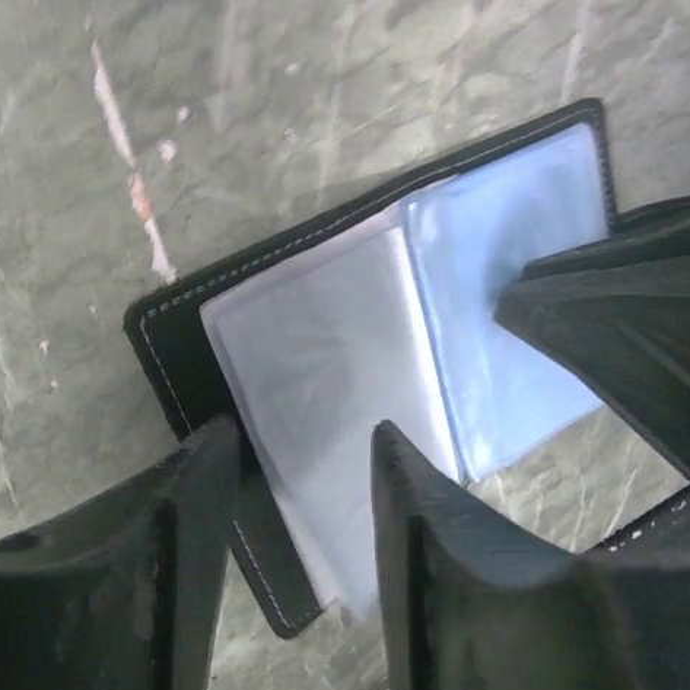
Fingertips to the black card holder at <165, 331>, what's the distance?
About 4.1 cm.
